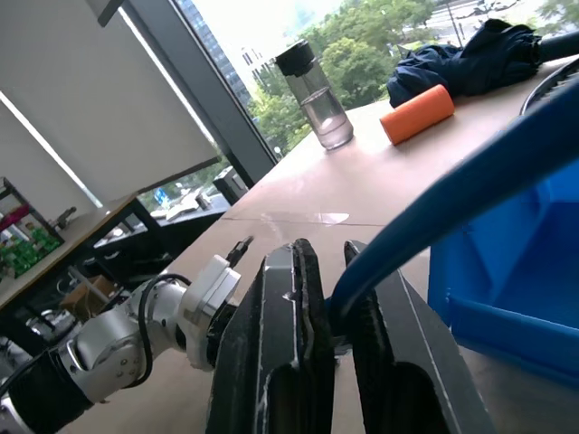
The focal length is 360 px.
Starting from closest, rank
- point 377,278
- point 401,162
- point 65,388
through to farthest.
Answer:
point 377,278
point 65,388
point 401,162

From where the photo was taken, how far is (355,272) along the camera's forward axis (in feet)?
0.210

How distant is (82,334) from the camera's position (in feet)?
1.020

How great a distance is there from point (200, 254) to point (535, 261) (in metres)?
0.513

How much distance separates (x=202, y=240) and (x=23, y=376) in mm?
414

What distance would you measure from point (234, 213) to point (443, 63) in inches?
17.67

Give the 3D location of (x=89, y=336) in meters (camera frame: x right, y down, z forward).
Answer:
(-0.169, 0.104, 0.306)

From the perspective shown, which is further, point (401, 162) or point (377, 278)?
point (401, 162)

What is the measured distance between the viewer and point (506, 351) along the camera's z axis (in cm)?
17.8

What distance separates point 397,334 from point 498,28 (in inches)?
24.50

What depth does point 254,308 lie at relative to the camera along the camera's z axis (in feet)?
0.219

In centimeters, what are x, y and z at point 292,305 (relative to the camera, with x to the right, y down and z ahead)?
(0.1, 1.6, 6.6)

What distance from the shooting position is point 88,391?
11.70 inches

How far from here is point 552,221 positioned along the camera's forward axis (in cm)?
26.2

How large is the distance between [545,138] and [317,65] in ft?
2.254

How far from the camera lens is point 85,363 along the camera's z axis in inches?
11.67

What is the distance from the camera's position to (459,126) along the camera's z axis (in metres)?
0.480

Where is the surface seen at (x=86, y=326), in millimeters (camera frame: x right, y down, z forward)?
(-178, 99, 319)

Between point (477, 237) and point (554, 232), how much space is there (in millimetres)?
78

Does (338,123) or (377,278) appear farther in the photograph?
(338,123)

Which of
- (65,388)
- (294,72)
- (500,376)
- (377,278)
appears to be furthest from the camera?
(294,72)

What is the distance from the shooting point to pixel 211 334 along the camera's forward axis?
0.284m

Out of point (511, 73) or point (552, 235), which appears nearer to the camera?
point (552, 235)
